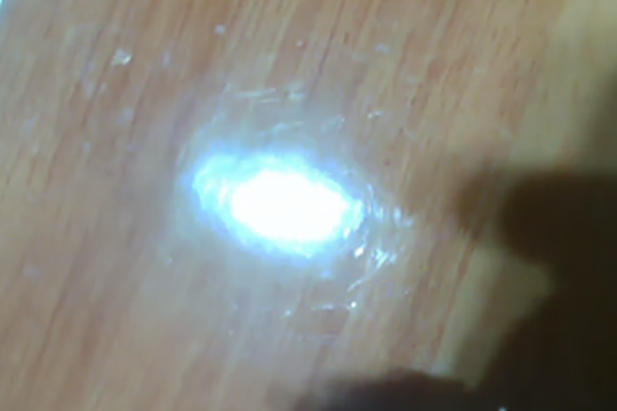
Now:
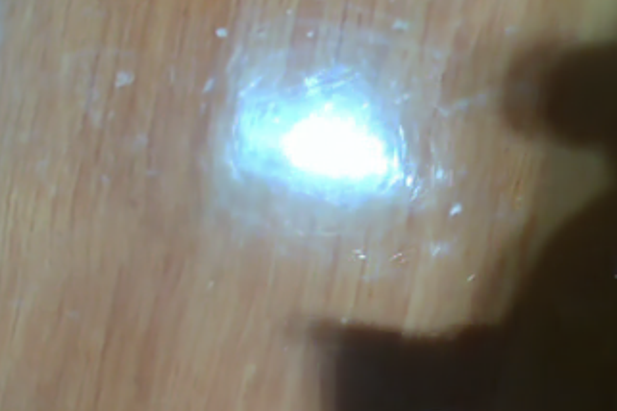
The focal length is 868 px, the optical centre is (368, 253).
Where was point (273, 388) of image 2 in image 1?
[214, 369]
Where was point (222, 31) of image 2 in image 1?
[220, 28]
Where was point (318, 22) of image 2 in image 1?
[308, 34]
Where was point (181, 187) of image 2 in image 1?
[157, 165]
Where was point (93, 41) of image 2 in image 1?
[97, 19]
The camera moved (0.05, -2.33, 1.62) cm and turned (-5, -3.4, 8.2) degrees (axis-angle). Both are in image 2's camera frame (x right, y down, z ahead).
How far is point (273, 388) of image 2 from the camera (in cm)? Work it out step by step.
Match in image 1: (214, 369)
Lens distortion: small
Corrected for the turn = (214, 369) rotated by (5, 3.4, -8.2) degrees = (280, 309)
Disparity in y = 309 − 388 = -79 px
Pixels from centre = 309 − 253 = 56 px
Depth = (focal length × move down − pixels from centre × move ahead) ÷ disparity = (868 × (-2.33) − 56 × 1.62) ÷ (-79) = (-2022.44 − 90.72) ÷ (-79) = -2113.16 ÷ (-79) = 26.7 cm
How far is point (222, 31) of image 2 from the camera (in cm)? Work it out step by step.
Match in image 1: (220, 28)
Lens distortion: small
Corrected for the turn = (220, 28) rotated by (5, 3.4, -8.2) degrees = (233, -32)
Disparity in y = -32 − 31 = -63 px
Pixels from centre = -32 − 253 = -285 px
Depth = (focal length × move down − pixels from centre × move ahead) ÷ disparity = (868 × (-2.33) − (-285) × 1.62) ÷ (-63) = (-2022.44 − (-461.7)) ÷ (-63) = -1560.74 ÷ (-63) = 24.8 cm
